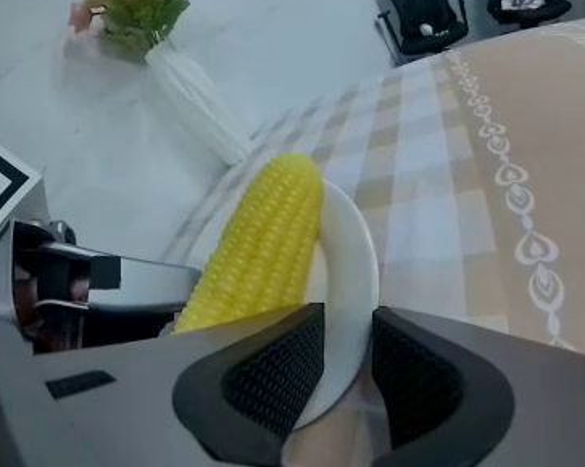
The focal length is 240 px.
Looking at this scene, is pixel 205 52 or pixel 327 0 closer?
pixel 205 52

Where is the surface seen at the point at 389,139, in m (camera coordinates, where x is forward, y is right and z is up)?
(0.190, 0.083, 0.081)

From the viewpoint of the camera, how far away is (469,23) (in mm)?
1201

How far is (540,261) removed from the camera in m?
0.072

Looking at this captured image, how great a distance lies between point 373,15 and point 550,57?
1.775 metres

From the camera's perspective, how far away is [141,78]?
12.08 inches

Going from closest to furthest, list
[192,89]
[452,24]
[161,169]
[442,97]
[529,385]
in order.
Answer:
[529,385]
[442,97]
[192,89]
[161,169]
[452,24]

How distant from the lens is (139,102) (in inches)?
12.20

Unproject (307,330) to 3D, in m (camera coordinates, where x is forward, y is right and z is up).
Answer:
(0.104, 0.005, -0.041)

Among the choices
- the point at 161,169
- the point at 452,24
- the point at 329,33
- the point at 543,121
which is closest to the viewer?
the point at 543,121

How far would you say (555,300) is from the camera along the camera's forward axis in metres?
0.062

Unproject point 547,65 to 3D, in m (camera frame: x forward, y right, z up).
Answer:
(0.112, 0.229, 0.149)

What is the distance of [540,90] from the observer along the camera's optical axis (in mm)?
107

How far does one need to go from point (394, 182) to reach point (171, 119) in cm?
35.2

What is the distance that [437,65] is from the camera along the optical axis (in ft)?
0.736

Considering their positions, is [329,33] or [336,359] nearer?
[336,359]

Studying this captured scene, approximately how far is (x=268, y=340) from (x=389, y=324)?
0.150 ft

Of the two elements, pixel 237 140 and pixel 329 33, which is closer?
pixel 237 140

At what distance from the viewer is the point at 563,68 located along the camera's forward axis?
9.8cm

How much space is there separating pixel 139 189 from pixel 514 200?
1.305 feet

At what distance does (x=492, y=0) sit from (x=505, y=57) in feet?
6.536

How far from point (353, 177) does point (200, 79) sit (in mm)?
277

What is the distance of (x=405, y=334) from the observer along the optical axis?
0.266 feet
